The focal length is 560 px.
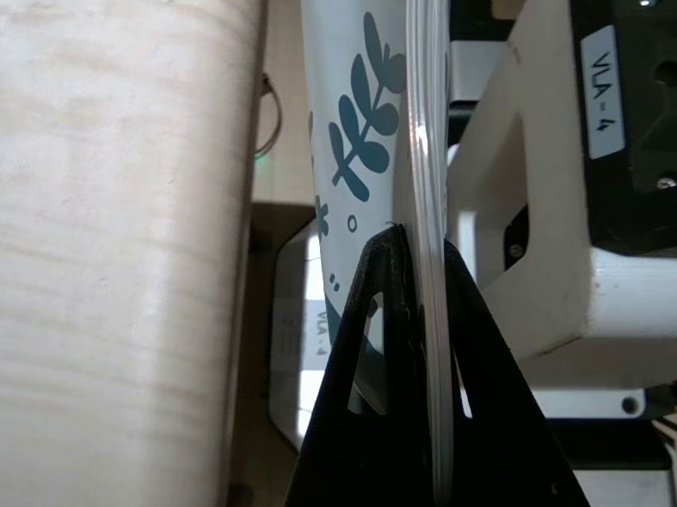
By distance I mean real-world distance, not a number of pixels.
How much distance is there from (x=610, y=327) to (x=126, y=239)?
8.77 inches

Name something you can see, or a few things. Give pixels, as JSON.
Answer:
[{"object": "printed bag", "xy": [360, 110]}]

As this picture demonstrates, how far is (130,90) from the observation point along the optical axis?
0.30m

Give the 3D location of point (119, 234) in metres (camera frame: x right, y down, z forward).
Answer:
(-0.108, -0.009, 0.282)

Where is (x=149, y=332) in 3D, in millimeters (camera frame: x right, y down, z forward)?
(-90, 38, 272)

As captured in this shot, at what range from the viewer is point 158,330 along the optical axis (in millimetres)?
273

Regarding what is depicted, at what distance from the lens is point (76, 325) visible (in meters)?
0.27

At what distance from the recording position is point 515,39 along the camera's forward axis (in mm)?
231

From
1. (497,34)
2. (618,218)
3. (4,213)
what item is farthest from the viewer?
(497,34)

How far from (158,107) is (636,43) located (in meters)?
0.23

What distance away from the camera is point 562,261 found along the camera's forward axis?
0.17 m

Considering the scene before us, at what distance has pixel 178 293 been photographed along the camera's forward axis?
0.914 ft

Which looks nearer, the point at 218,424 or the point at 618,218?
the point at 618,218

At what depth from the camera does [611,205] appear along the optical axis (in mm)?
150

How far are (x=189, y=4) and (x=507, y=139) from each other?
194 millimetres

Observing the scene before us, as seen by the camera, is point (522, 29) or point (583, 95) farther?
point (522, 29)

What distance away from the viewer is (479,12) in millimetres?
429

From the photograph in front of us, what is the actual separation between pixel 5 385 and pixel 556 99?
26.2cm
